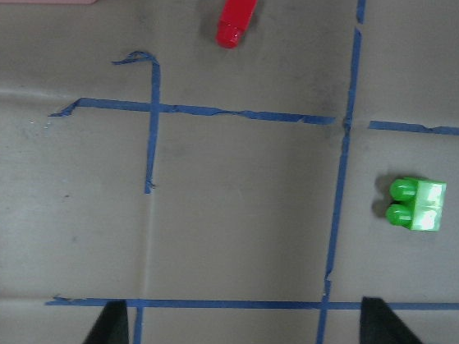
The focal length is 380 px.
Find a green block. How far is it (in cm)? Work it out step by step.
Position in the image: (415, 210)
Edge pixels: (411, 229), (419, 179)
Size in pixels = sqrt((419 - 411)**2 + (229 - 179)**2) = 51 px
Actual size ~ 6.2 cm
Distance from the camera = focal length * actual size / size in pixels = 380 * 6.2 / 51 = 46.2 cm
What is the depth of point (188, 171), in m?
0.459
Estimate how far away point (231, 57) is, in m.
0.447
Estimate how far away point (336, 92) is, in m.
0.467
